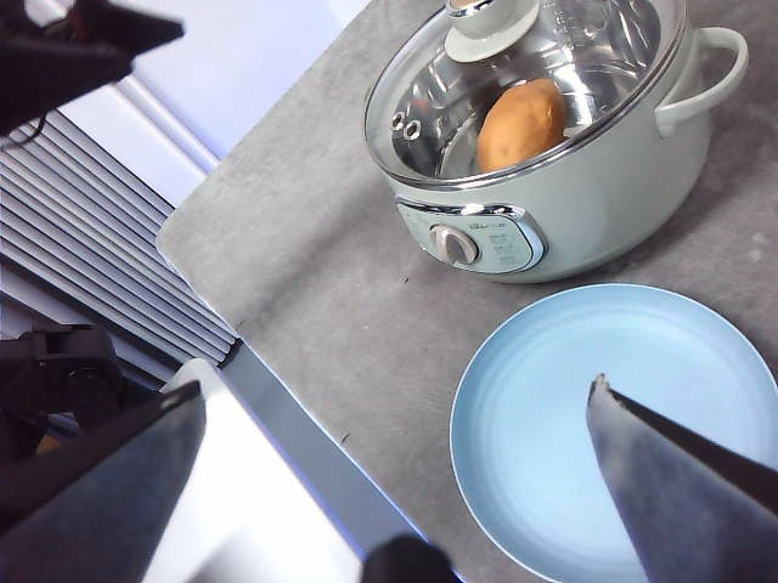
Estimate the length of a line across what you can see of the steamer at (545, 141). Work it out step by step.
Actual size ≈ 24.7 cm
Edge pixels: (365, 141), (709, 141)
Size in pixels = 709 − 365 = 344 px
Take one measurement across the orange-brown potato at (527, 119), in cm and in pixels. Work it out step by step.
Actual size ≈ 7.1 cm
Edge pixels: (477, 142), (563, 103)
Size in pixels = √((563 − 477)² + (142 − 103)²) = 94 px
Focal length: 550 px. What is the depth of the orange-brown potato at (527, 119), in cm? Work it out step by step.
Distance from the camera = focal length × actual size / size in pixels = 550 × 7.1 / 94 = 41.5 cm
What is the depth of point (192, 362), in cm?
62.3
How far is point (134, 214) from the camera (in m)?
1.446
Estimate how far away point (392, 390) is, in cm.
46.3
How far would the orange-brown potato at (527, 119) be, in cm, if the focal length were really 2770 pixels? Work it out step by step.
Distance from the camera = focal length × actual size / size in pixels = 2770 × 7.1 / 94 = 209.2 cm
